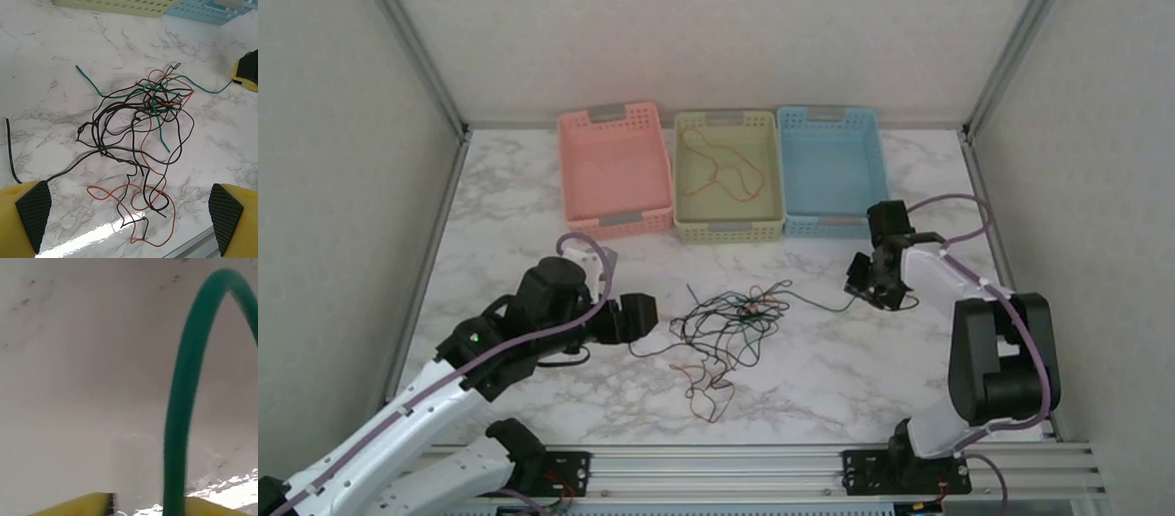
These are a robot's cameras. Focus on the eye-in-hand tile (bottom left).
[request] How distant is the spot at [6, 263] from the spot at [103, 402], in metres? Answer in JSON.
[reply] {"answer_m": 0.047}
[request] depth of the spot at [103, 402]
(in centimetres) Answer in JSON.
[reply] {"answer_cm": 11.9}
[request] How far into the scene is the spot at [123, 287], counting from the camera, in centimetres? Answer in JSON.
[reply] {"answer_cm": 10.7}
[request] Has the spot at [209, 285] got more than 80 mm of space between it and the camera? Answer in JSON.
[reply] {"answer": true}
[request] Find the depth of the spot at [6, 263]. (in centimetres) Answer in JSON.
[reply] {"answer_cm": 11.2}
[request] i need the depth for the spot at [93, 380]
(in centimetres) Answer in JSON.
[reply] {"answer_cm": 11.7}
